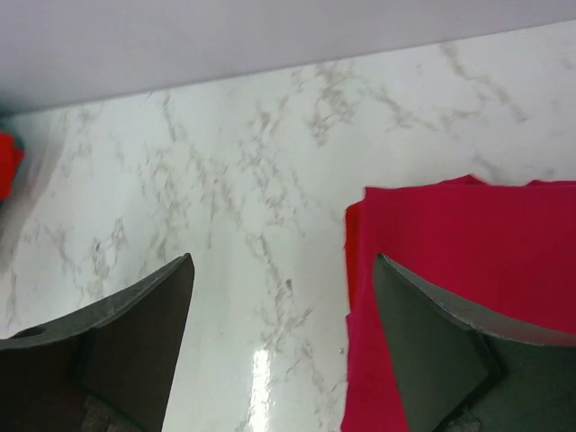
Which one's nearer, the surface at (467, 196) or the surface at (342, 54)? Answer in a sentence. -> Comparing how far the surface at (467, 196) and the surface at (342, 54) are from the camera, the nearer is the surface at (467, 196).
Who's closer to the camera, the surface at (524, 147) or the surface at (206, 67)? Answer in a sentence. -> Looking at the surface at (524, 147) and the surface at (206, 67), the camera sits closer to the surface at (524, 147).
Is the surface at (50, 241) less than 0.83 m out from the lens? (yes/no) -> Yes
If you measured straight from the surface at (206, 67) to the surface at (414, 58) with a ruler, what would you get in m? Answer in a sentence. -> A straight line from the surface at (206, 67) to the surface at (414, 58) would be 0.300 m long.
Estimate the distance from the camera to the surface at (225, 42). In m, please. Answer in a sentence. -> The z-distance from the camera to the surface at (225, 42) is 0.484 m.
